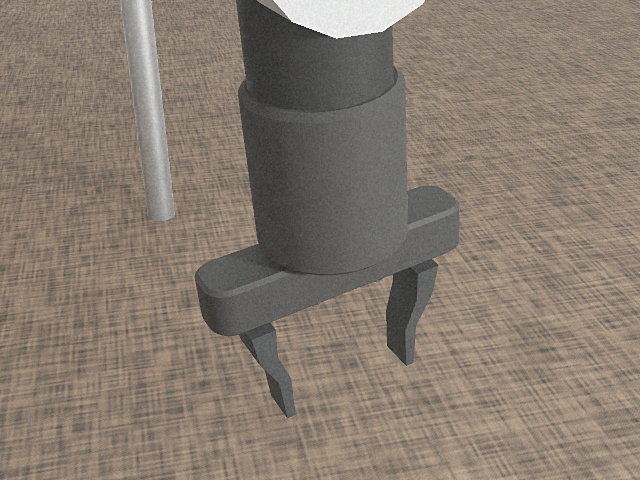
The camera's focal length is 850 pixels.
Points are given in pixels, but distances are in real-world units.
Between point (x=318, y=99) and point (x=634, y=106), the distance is 93 centimetres.
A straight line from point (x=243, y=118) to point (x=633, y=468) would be 37 centimetres long.
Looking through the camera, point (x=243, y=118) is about 35 centimetres away.
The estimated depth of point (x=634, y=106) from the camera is 115 centimetres.
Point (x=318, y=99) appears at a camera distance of 33 centimetres.
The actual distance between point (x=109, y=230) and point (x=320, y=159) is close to 56 centimetres.
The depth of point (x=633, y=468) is 55 centimetres.
